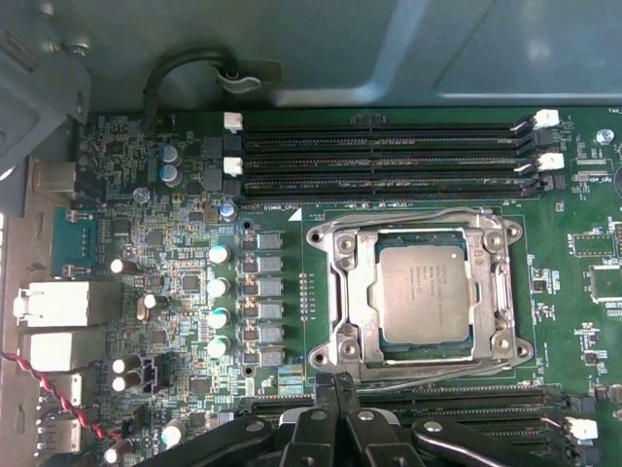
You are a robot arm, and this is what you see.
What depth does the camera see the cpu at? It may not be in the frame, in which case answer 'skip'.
170 millimeters
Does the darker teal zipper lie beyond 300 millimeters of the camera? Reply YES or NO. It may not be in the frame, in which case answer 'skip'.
skip
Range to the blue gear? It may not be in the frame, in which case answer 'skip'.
skip
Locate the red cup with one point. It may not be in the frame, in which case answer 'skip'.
skip
